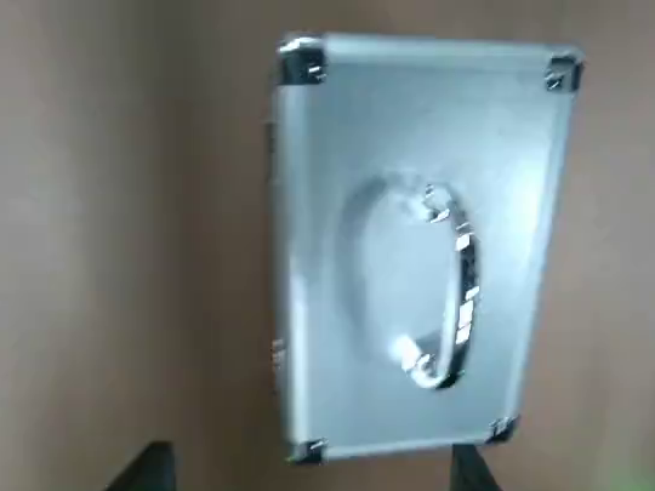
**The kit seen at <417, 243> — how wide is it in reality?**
0.159 meters

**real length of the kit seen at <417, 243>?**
0.241 meters

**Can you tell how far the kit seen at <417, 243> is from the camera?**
0.259 meters

